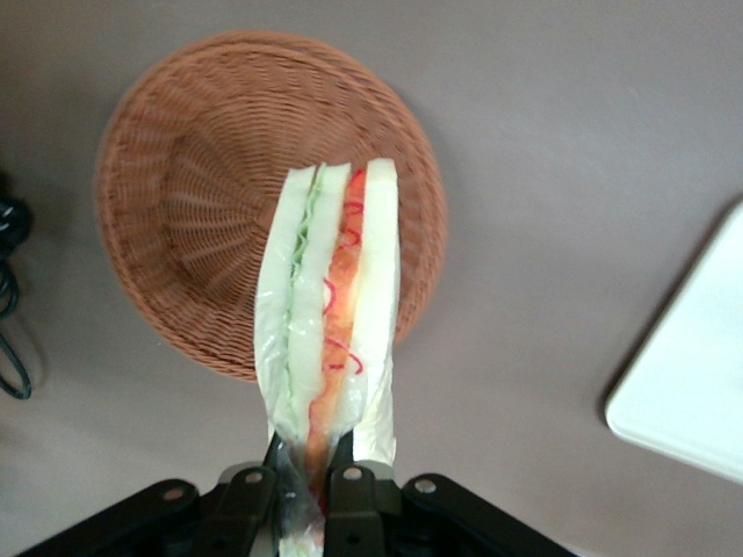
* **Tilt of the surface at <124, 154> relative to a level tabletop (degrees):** 62°
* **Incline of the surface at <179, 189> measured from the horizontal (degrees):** 2°
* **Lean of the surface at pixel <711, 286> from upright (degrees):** 89°
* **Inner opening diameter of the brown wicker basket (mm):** 265 mm
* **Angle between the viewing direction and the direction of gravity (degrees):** 19°
